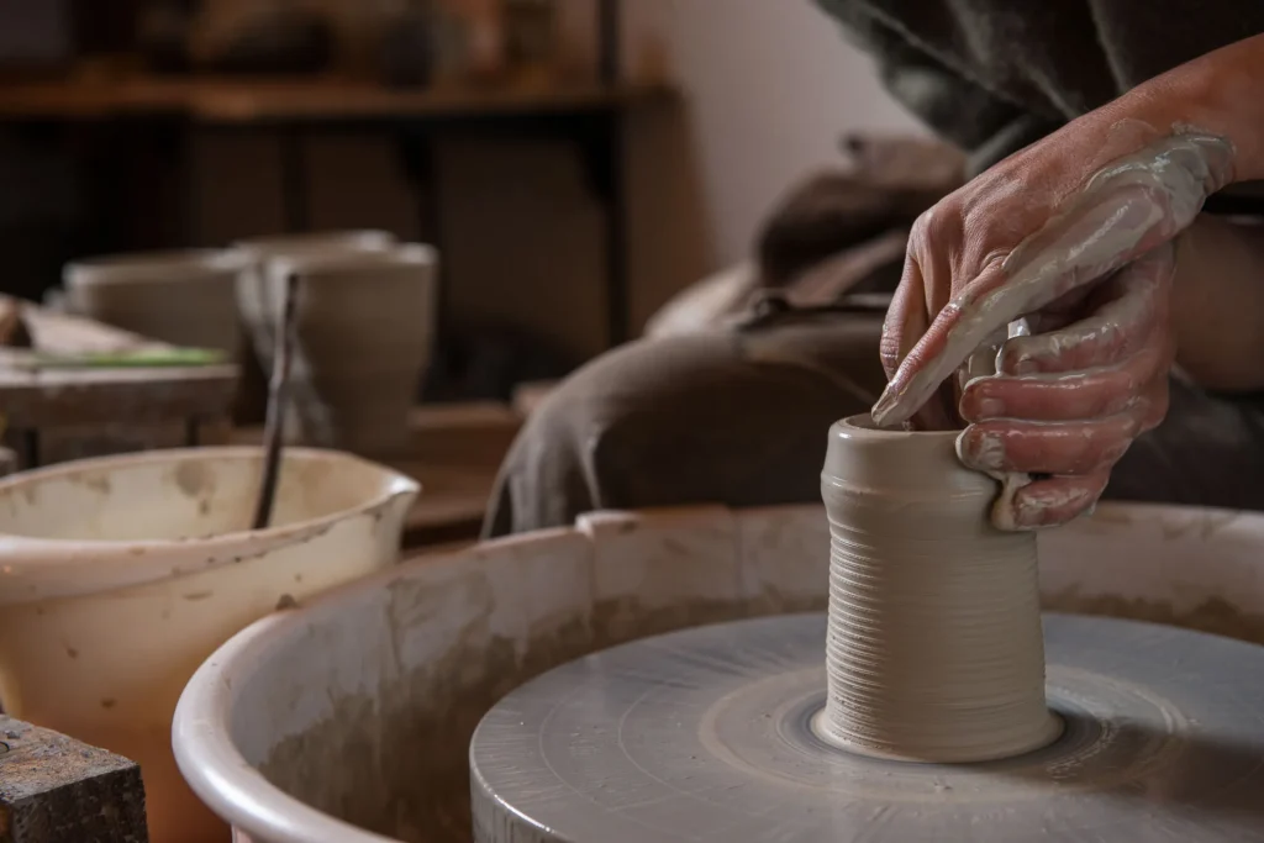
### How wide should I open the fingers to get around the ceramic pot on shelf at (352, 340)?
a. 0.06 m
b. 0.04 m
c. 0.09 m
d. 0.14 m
d.

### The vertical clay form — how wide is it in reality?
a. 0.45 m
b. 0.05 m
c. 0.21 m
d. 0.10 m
d.

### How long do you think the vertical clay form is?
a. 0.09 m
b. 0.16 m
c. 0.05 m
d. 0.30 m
b.

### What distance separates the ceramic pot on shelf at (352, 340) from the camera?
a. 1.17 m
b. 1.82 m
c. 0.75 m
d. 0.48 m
b.

